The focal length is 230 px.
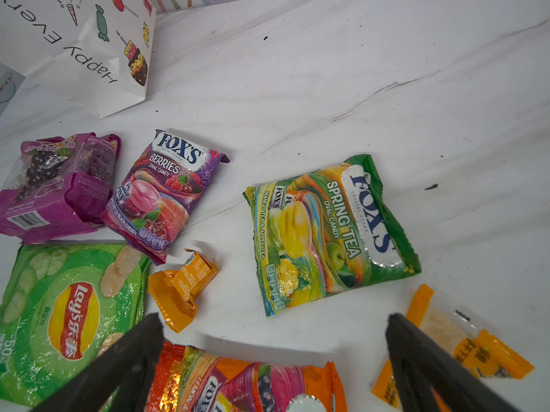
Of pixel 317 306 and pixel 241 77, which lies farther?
pixel 241 77

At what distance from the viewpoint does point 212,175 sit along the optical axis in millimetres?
296

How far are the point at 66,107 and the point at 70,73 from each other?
0.589 feet

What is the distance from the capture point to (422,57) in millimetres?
294

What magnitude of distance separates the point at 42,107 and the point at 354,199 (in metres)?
0.662

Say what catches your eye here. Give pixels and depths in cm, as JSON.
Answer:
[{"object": "veined white marble table", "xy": [414, 107], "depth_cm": 27.5}]

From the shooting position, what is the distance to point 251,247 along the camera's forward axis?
0.270 m

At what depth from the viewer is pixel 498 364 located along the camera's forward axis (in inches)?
6.72

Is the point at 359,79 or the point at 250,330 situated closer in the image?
the point at 250,330

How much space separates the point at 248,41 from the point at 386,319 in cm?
42.8

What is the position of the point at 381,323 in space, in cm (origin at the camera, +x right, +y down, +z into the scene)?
(9.7, 10.1, 21.8)

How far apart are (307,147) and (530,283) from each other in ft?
0.779

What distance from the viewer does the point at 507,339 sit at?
0.638ft

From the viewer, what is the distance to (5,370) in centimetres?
27.6

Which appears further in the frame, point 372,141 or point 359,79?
point 359,79

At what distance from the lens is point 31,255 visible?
0.315 metres

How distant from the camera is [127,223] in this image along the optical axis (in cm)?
28.5

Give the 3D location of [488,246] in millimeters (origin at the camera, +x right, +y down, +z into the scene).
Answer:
(196, 34, 216)
